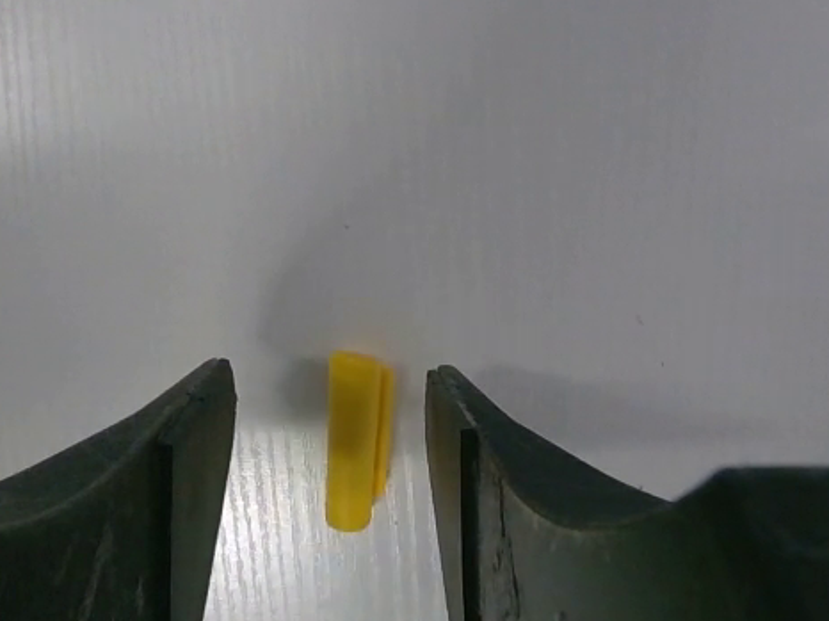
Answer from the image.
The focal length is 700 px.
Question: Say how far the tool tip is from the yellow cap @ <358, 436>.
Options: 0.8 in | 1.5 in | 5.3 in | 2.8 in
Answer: 0.8 in

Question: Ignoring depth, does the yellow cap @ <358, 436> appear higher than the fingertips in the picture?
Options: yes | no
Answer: no

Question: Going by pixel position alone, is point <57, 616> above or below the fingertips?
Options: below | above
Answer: below

